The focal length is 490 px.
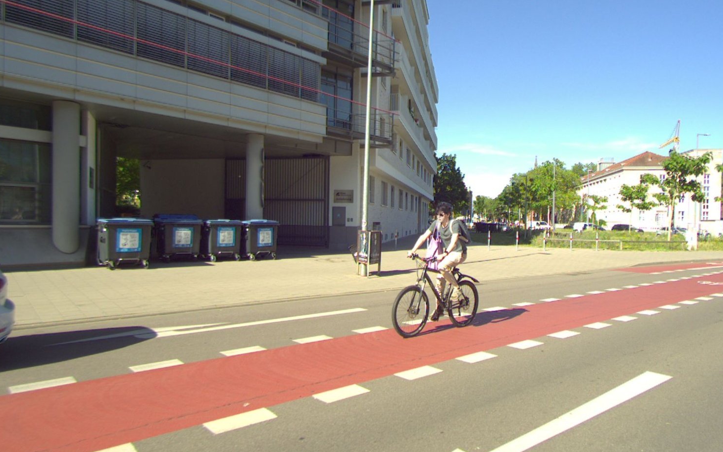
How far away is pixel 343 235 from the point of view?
2309 centimetres

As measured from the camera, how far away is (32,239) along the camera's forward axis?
12.8 metres

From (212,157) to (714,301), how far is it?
868 inches

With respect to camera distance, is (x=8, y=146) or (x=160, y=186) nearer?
(x=8, y=146)

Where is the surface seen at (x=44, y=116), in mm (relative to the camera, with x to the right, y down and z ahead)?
(-8594, -2864, 13453)

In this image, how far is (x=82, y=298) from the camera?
30.1 feet

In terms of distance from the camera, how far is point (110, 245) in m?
12.8

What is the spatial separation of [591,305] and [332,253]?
1164 cm

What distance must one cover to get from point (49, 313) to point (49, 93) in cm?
702

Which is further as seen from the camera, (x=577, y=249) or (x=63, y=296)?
(x=577, y=249)

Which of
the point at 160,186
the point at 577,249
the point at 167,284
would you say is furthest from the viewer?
the point at 160,186

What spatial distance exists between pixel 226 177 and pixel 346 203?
21.4ft

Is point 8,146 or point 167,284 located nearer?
point 167,284

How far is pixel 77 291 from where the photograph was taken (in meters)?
9.72

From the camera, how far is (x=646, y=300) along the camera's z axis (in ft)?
32.2

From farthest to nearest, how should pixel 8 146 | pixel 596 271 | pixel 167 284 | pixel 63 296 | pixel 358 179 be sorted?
1. pixel 358 179
2. pixel 596 271
3. pixel 8 146
4. pixel 167 284
5. pixel 63 296

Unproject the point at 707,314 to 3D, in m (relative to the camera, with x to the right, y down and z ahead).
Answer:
(5.95, 1.46, 8.22)

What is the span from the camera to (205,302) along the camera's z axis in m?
9.24

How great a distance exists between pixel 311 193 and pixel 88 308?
15.6 meters

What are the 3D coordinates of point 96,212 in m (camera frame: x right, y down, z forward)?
(-8.47, -0.42, 15.82)

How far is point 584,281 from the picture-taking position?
13.4 meters

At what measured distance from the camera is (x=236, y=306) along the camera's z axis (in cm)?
905

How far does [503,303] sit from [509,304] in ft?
0.55
